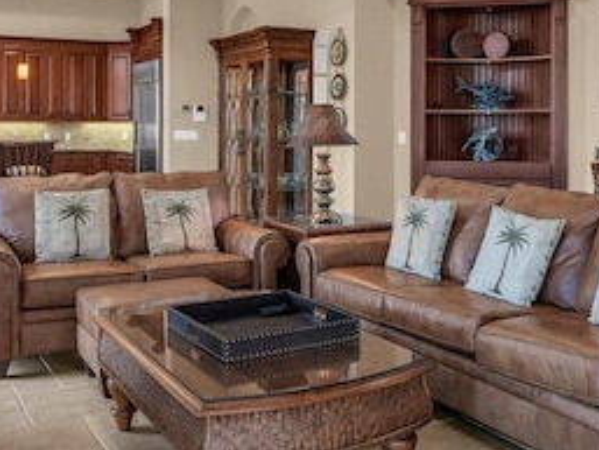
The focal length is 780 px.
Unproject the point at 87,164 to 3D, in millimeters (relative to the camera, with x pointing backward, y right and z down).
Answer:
(-11134, -3012, -894)

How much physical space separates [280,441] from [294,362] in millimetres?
347

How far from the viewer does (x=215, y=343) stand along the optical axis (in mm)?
2738

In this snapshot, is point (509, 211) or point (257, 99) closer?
point (509, 211)

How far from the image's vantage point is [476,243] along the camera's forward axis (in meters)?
3.91

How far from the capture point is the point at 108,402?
3668mm

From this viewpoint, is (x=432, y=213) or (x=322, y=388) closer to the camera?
(x=322, y=388)

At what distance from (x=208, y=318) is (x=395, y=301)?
919 millimetres

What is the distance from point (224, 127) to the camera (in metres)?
7.72

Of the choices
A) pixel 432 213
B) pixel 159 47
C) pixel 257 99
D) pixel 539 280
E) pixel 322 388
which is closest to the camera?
pixel 322 388

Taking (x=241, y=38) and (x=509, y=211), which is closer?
(x=509, y=211)

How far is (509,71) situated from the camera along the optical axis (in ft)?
20.2

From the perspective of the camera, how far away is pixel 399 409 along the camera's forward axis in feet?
8.66

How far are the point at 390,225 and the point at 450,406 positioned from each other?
1524mm

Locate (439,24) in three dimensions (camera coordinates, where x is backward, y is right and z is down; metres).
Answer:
(-6.20, 1.14, -1.64)

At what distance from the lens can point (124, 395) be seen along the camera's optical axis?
10.6 feet

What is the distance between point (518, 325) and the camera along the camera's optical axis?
3043 millimetres

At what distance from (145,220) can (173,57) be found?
3.88 m

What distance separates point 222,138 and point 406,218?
403 cm

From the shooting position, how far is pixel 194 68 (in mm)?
8208

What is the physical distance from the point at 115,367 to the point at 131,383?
21 cm

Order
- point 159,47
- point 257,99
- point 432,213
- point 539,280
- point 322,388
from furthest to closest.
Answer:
point 159,47 > point 257,99 > point 432,213 > point 539,280 > point 322,388

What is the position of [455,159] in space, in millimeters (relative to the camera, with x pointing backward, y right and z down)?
(-6314, 1275, -546)
